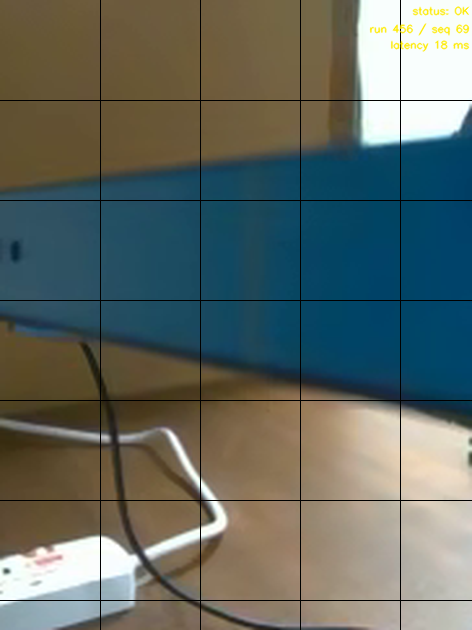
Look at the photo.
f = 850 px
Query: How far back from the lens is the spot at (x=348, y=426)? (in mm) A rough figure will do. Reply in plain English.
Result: I'd say 833 millimeters.
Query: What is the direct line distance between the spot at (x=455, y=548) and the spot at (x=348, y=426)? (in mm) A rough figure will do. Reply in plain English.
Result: Roughly 256 millimeters in a straight line.
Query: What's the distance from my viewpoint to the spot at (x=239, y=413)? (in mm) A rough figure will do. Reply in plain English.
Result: It's roughly 876 millimeters from the lens.
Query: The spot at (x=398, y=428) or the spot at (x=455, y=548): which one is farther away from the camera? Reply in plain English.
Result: The spot at (x=398, y=428).
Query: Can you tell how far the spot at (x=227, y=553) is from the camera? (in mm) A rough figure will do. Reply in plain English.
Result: 590 millimeters, roughly.
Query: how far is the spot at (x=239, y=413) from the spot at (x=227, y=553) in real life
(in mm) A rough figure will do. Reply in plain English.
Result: The distance is about 293 millimeters.
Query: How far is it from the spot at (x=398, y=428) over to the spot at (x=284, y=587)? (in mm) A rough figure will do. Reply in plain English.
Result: I'd say 313 millimeters.
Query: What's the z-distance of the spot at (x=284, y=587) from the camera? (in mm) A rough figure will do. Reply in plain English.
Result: That's 542 millimeters.
